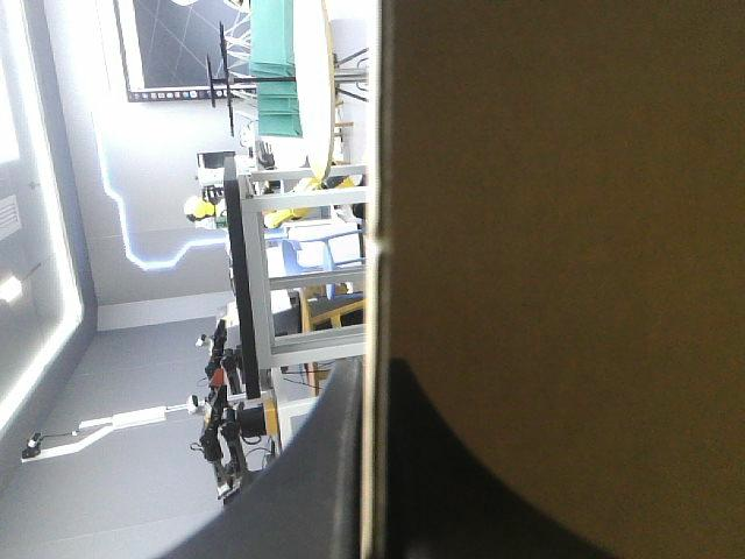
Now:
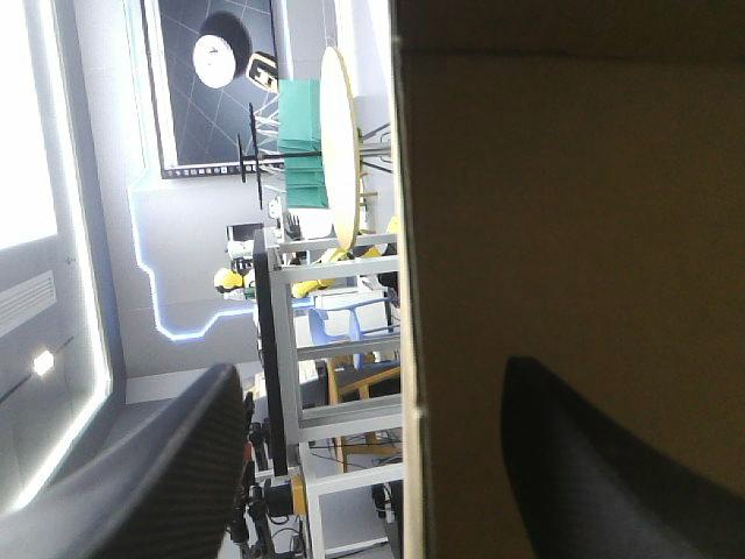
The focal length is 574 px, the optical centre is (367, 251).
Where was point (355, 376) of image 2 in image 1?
[328, 306]
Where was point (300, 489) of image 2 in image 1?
[272, 411]
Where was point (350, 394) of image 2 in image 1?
[323, 323]
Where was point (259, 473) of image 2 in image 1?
[231, 396]
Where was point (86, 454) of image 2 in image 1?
[59, 379]
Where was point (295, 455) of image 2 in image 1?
[267, 380]
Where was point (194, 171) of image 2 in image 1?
[162, 95]
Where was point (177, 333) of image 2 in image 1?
[148, 262]
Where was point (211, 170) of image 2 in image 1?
[179, 94]
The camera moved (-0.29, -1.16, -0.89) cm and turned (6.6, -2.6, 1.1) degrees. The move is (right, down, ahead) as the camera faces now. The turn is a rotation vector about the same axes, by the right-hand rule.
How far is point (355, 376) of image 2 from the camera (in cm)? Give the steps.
Match in image 1: (328, 306)
Lens distortion: small
With the camera's turn undone = (328, 306) rotated by (-6.6, 2.6, -1.1) degrees = (355, 374)
Shift in y = 374 − 376 = -2 px, too small to triangulate
Depth ≈ 473.2 cm
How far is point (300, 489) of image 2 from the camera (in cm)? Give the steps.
Match in image 1: (272, 411)
Lens distortion: small
With the camera's turn undone = (272, 411) rotated by (-6.6, 2.6, -1.1) degrees = (299, 485)
Shift in y = 485 − 489 = -4 px, too small to triangulate
Depth ≈ 194.6 cm
